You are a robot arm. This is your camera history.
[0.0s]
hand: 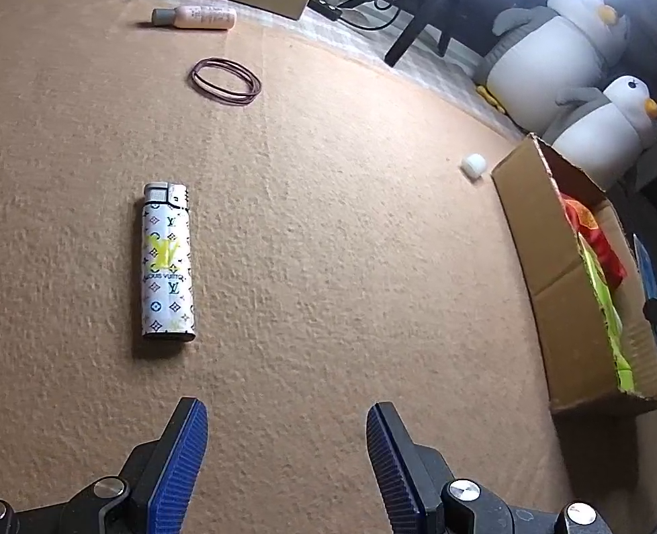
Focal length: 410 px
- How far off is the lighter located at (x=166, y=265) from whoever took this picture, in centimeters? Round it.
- Approximately 18 centimetres.
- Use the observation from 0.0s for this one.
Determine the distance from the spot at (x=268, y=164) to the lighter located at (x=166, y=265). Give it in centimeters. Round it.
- Roughly 11 centimetres in a straight line.
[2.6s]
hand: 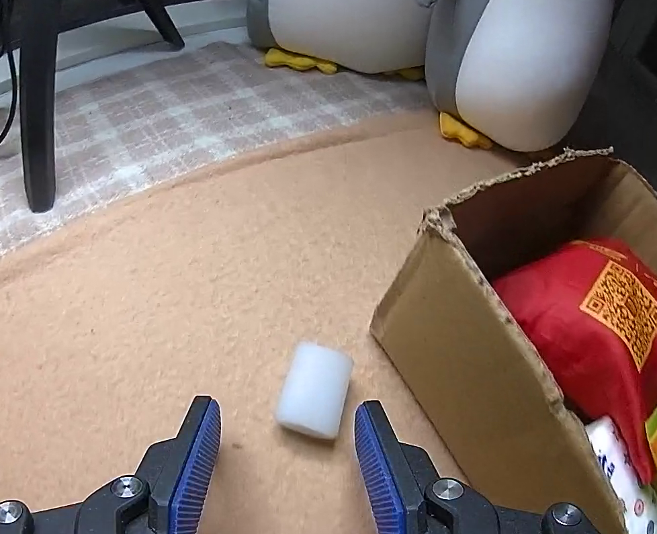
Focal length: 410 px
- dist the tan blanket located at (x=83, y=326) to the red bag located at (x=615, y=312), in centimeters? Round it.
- The distance is about 21 centimetres.
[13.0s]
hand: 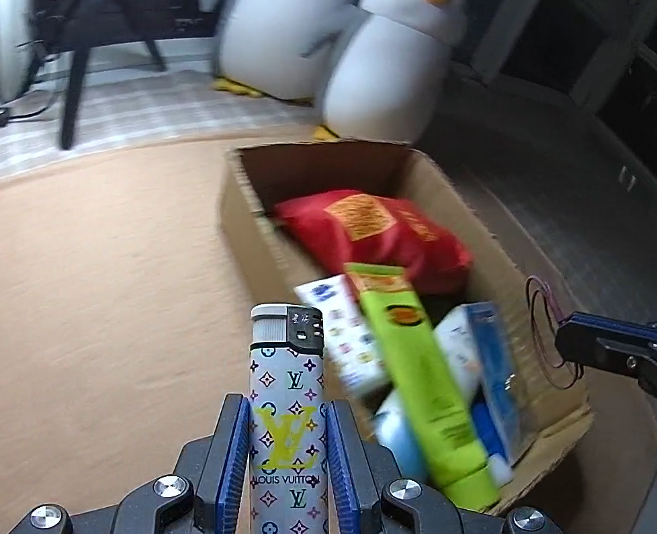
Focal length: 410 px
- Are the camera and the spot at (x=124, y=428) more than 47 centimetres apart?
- no
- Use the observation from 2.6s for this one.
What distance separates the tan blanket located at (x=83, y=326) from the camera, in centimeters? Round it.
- 14 centimetres, roughly.
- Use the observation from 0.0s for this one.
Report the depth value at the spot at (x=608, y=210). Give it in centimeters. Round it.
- 43 centimetres, roughly.
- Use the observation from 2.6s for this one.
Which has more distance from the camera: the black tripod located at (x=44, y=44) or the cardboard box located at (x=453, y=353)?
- The black tripod.
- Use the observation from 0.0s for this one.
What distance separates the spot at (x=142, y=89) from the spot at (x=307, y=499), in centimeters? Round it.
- About 26 centimetres.
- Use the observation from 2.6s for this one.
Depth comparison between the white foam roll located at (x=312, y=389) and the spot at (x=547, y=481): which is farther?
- The white foam roll located at (x=312, y=389) is more distant.
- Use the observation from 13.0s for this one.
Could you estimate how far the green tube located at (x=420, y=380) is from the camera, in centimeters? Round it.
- It's roughly 21 centimetres from the lens.
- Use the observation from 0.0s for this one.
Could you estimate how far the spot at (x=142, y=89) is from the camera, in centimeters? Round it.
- Around 24 centimetres.
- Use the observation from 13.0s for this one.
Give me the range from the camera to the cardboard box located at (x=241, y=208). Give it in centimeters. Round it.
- About 25 centimetres from the camera.
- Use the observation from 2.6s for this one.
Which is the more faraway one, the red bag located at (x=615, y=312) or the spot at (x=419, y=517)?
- I think the red bag located at (x=615, y=312).
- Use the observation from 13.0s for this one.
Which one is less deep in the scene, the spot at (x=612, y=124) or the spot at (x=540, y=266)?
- The spot at (x=540, y=266) is closest.
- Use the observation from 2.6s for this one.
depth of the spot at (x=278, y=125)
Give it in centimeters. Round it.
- The depth is 25 centimetres.
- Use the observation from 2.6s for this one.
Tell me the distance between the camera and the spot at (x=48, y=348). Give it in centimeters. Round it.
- Close to 13 centimetres.
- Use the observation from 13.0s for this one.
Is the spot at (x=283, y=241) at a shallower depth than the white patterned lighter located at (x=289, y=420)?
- no
